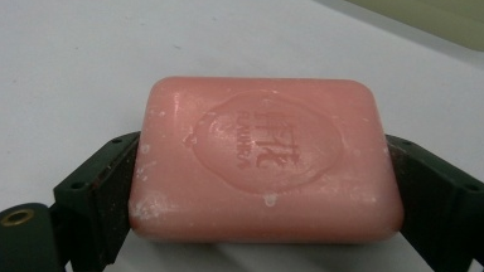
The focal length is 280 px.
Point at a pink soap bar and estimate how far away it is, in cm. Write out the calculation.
Location: (262, 169)
Endpoints: (137, 158), (390, 161)
Span in pixels = sqrt((390 - 137)^2 + (161 - 158)^2) = 253 px
Physical span ≈ 7.2 cm
Depth = focal length * physical span / span in pixels = 280 * 7.2 / 253 = 8.0 cm
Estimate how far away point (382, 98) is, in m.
0.123
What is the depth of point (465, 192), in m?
0.060
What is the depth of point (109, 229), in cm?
6.8
